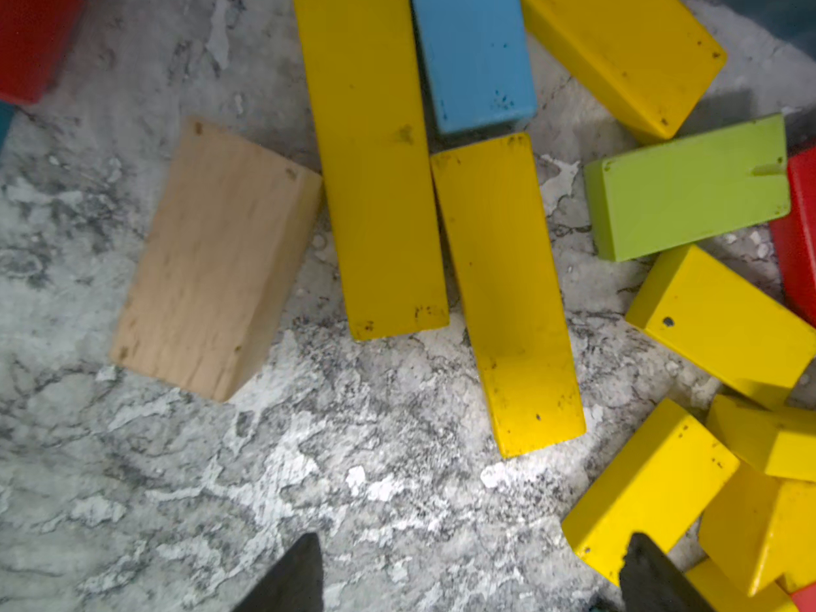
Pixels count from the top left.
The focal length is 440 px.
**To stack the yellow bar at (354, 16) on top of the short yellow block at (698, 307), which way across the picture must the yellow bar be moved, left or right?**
right

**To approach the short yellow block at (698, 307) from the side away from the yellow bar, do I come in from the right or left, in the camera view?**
right

